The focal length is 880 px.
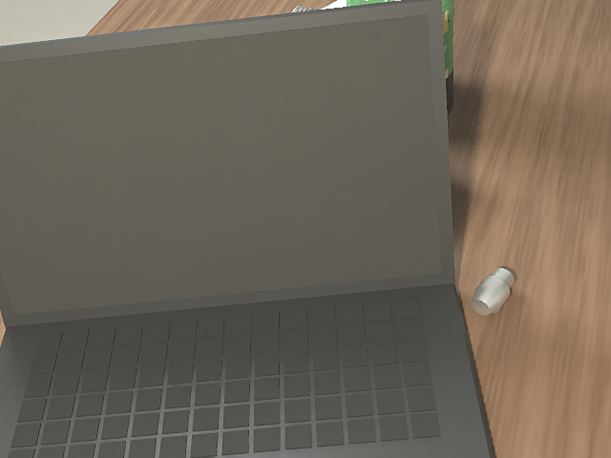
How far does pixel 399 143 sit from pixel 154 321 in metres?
0.209

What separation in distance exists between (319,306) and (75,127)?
201 mm

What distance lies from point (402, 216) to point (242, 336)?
13.4 centimetres

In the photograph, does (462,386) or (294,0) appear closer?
(462,386)

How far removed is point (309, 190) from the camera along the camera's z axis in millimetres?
578

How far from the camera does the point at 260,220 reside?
587mm

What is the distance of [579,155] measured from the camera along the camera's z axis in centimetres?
71.3

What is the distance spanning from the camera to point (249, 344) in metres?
0.584

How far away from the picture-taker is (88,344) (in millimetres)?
601

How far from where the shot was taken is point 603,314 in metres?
0.587

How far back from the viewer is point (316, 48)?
0.539m

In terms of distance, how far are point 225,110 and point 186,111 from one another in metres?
0.025

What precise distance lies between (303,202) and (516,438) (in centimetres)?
20.0

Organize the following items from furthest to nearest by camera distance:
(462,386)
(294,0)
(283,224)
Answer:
(294,0) → (283,224) → (462,386)

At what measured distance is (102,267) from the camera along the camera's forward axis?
60.3 centimetres

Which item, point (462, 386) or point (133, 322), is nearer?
point (462, 386)

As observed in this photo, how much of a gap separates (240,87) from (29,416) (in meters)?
0.248

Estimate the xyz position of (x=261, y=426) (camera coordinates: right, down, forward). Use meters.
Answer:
(-0.027, 0.121, 0.536)

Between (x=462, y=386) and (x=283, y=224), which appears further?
(x=283, y=224)

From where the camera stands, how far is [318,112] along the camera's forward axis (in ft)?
1.824

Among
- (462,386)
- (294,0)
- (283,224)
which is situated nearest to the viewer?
(462,386)

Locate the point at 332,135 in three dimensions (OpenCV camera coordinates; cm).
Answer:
(1.7, -6.0, 56.3)

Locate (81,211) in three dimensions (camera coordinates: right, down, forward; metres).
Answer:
(-0.149, -0.012, 0.585)
